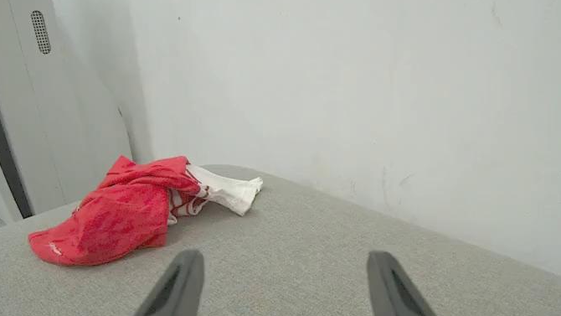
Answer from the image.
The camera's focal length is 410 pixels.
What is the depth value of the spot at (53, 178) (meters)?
1.034 m
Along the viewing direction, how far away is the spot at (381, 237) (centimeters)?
42.9 cm
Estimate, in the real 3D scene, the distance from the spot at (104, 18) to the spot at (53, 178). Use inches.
18.3 in
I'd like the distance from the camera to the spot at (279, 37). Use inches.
30.5 in
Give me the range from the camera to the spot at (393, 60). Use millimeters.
626 mm
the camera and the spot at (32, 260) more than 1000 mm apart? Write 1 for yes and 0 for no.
0
